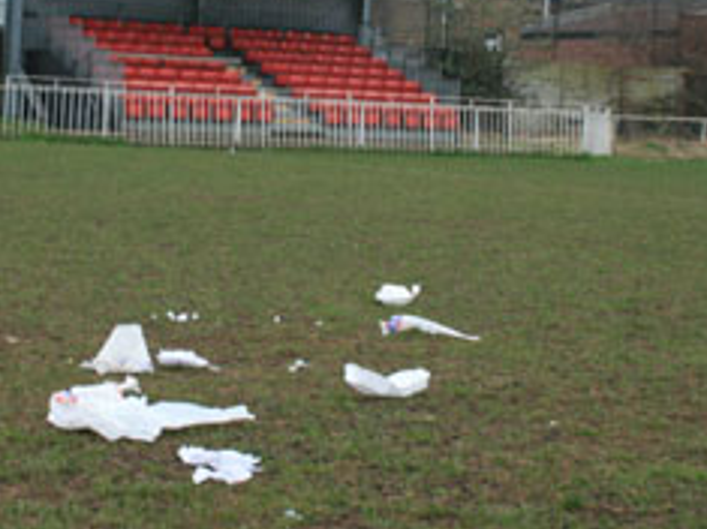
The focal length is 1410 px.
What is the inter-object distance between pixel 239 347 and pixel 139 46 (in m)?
26.0

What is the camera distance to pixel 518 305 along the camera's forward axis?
8465mm

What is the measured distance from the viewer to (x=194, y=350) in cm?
658

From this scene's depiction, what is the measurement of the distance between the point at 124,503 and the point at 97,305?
3516 mm

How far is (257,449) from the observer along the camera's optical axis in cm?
496

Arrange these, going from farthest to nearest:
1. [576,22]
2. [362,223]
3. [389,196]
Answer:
[576,22] → [389,196] → [362,223]

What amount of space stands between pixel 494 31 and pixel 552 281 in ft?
99.1

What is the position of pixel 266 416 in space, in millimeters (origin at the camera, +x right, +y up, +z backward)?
(-337, -580, -5424)

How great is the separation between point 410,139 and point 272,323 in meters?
21.5

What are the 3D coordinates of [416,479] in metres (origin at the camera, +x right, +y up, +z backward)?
(0.20, -0.70, -4.67)

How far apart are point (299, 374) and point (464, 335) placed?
1397 mm

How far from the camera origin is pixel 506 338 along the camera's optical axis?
736cm

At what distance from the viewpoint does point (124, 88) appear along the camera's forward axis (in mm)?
27029

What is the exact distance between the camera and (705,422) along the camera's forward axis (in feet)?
18.7

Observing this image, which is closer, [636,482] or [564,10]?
[636,482]

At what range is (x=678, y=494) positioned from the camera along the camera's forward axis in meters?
4.66

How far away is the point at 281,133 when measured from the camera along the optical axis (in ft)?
89.9

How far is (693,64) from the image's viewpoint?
3746 cm

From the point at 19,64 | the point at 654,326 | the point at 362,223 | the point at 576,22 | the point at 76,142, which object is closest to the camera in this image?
the point at 654,326

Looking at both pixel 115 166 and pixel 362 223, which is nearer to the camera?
pixel 362 223

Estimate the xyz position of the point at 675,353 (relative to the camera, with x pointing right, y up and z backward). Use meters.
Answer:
(1.57, -0.43, -7.12)

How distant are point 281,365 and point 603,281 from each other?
12.8 ft
